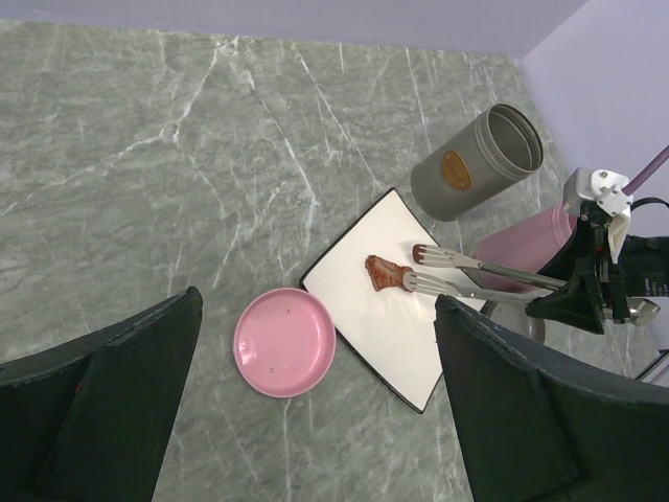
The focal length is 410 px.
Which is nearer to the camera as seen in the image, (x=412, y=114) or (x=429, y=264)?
(x=429, y=264)

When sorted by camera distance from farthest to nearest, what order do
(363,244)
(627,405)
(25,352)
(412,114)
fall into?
(412,114) > (363,244) > (25,352) > (627,405)

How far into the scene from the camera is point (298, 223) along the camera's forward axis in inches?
20.25

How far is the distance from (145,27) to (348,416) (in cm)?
52.9

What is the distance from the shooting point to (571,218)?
516mm

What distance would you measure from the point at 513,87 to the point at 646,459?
977 millimetres

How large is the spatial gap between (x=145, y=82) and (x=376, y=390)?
45.8 cm

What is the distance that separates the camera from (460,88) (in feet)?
2.563

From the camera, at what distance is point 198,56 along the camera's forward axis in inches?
20.70

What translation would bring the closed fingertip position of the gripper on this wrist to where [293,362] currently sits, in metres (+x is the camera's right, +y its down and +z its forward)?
(-0.037, 0.100, 0.295)

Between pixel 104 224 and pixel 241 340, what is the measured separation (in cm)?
18.2

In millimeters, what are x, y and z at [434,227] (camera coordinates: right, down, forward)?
(154, -40, 624)

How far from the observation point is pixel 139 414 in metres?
0.104

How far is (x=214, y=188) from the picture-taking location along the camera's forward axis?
0.477 meters

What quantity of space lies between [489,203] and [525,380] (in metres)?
0.678

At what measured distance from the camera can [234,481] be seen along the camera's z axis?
38.8cm

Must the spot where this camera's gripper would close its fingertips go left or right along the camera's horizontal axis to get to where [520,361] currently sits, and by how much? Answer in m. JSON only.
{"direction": "right", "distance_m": 0.045}

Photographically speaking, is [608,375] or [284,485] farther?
[284,485]

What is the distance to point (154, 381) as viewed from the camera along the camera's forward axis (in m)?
0.112

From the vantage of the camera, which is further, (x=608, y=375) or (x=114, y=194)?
(x=114, y=194)

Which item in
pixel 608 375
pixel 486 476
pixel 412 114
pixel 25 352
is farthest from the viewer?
pixel 412 114

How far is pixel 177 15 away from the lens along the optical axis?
507mm

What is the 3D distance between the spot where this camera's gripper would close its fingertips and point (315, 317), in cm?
31.8

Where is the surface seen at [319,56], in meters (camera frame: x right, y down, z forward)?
(-0.021, -0.304, 0.629)

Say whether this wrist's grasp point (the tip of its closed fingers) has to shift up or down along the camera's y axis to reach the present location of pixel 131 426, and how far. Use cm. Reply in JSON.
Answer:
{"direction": "down", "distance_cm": 2.5}

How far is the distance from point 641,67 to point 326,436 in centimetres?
87.8

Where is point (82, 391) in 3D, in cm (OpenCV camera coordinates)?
(-5.0, 2.7, 8.0)
